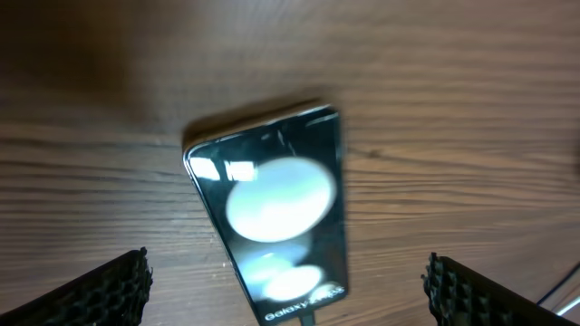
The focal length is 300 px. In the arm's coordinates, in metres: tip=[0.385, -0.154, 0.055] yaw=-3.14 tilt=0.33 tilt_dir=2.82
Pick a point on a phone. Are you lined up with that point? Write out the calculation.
Phone: pixel (265, 164)
Spot straight below the gripper: (254, 176)
Offset right in the picture ≈ 0.005 m
Offset up in the picture ≈ 0.006 m
Picture right, in the arm's axes = (cos(yaw), sin(yaw)) = (cos(-3.14), sin(-3.14)) = (-1.000, -0.002)
Picture up, in the arm's axes = (-sin(yaw), cos(yaw)) = (0.002, -1.000)
Move = offset right × picture right + offset up × picture up = 0.005 × (-1.000, -0.002) + 0.006 × (0.002, -1.000) = (-0.005, -0.006) m
Target = tip + move = (0.385, -0.154) + (-0.005, -0.006) = (0.380, -0.160) m
Distance to move = √((-0.005)² + (-0.006)²) = 0.008 m
Lined up (within 0.02 m)? 0.008 < 0.02, so yes
